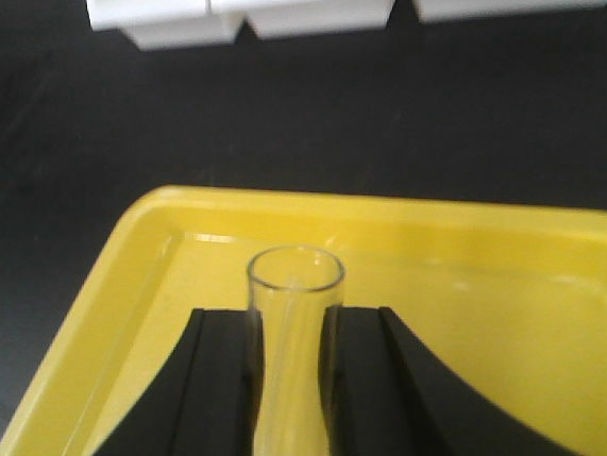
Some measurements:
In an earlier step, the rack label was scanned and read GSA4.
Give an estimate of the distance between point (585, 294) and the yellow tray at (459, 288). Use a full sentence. In the real scene, point (585, 294) and the yellow tray at (459, 288) are separated by 5.8 cm, point to point.
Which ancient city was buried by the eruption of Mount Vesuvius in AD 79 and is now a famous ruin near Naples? Pompeii
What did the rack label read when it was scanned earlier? GSA4
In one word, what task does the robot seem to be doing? Picking
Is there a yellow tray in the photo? Yes, there is a yellow tray in view.
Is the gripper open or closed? The gripper is closed around a clear tube.
